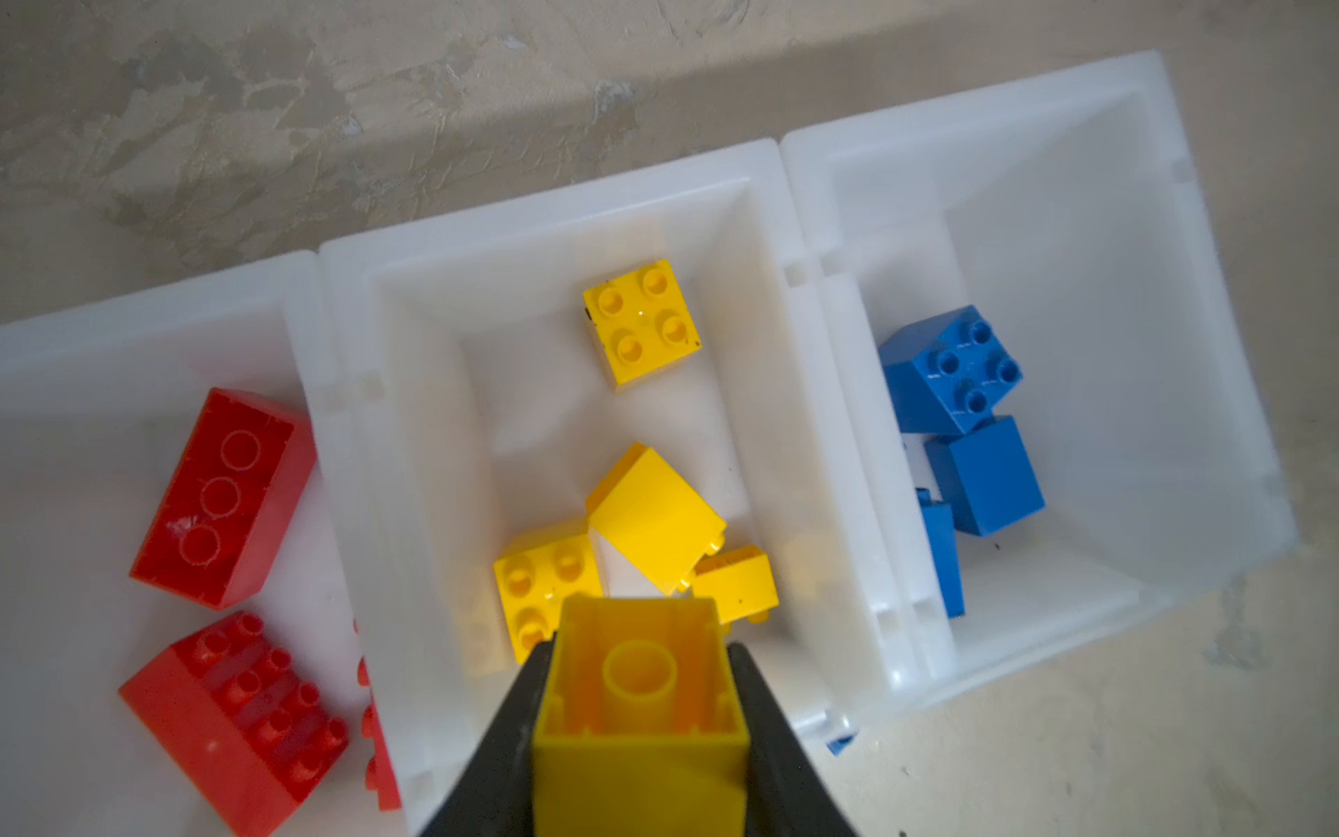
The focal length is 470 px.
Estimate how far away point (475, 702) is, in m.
0.11
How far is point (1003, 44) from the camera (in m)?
0.22
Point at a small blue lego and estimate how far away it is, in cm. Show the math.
Pixel: (950, 370)
Edges: (935, 317), (970, 431)
Size in the image = sqrt((970 - 935)^2 + (431 - 317)^2) = 119 px
Real size ≈ 4.2 cm
Distance = focal length * real size / size in the image = 470 * 4.2 / 119 = 16.6 cm
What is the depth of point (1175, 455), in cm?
15.8
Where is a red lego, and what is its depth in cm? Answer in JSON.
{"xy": [244, 469], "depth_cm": 16.2}
